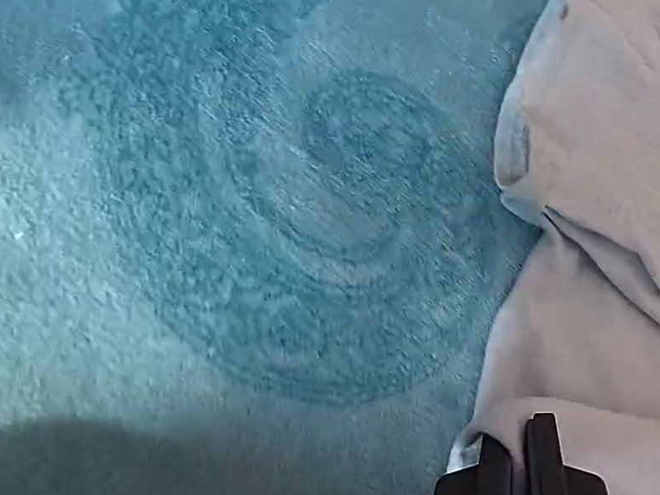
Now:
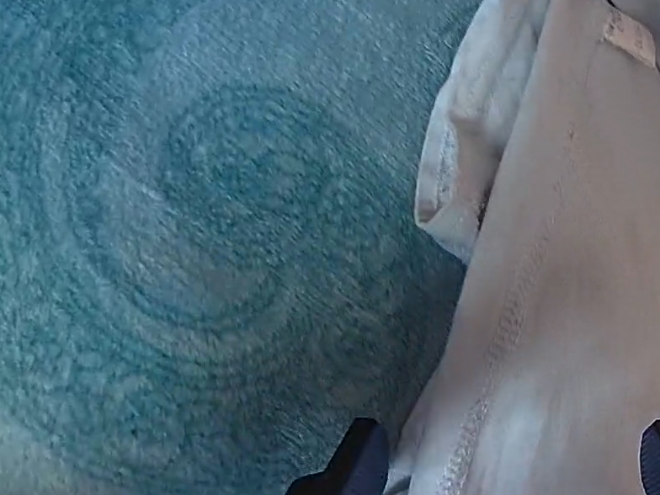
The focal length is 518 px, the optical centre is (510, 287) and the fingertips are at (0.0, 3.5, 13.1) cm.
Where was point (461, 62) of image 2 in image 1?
[527, 67]
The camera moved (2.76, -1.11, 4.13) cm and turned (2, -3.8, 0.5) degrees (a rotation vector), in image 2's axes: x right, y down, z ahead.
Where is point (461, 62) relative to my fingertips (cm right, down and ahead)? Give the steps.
In image 1: (527, 67)
Lens distortion: large, but it has little effect on this depth
With the camera's turn undone = (527, 67) rotated by (-2, 3.8, -0.5) degrees = (559, 87)
Disparity in x = 559 - 461 = 98 px
Pixels from centre = 559 - 510 = 49 px
Depth = (focal length * move right - pixels from centre * move ahead) / disparity = (518 * 2.76 - 49 * 4.13) / 98 = (1429.68 - 202.37) / 98 = 1227.31 / 98 = 12.5 cm
Right of the camera ~ -1.3 cm
Down from the camera ~ -5.9 cm
From the fingertips = (right, down, depth) - fingertips = (-1.3, -5.9, 12.5) - (0.0, 3.5, 13.1) = (-1.3, -9.4, -0.6) cm
Would closing now pinch that exact spot? no
